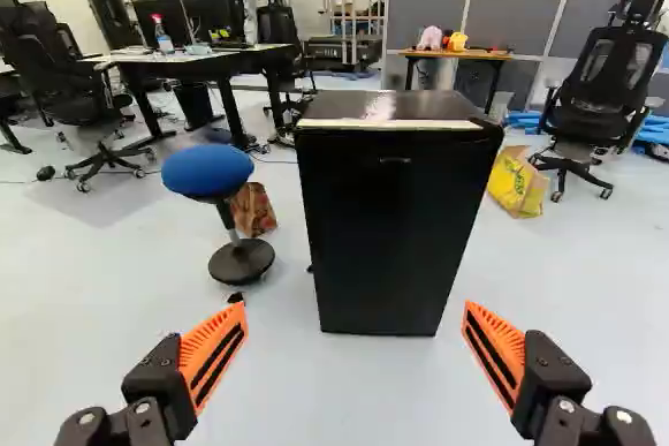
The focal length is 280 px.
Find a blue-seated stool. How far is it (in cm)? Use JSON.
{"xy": [206, 171], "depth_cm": 91.5}
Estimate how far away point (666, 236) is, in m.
1.548
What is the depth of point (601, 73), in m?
1.476
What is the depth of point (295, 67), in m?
2.780
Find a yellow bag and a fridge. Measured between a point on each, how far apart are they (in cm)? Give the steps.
Yellow bag: pixel (516, 182), depth ≈ 167.8 cm
Fridge: pixel (393, 237), depth ≈ 76.6 cm
Difference across the image ≈ 96.6 cm
Depth difference = 167.8 − 76.6 = 91.2 cm
Total distance = √(difference across the image² + depth difference²) = √(96.6² + 91.2²) = 132.8 cm
